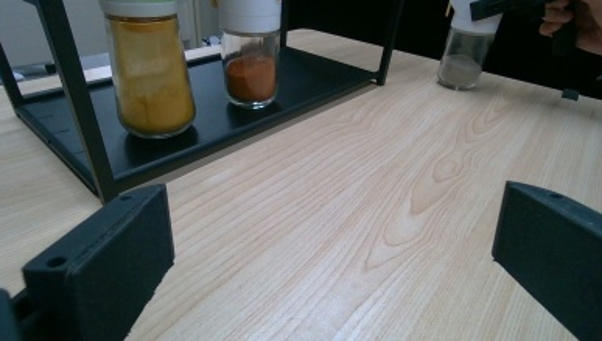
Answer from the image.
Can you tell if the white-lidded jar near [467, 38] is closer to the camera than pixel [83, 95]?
no
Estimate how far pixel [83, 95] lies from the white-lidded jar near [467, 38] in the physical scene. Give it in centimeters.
It's about 48.5 centimeters.
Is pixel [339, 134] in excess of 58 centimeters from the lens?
no
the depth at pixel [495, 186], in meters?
0.317 meters, roughly.
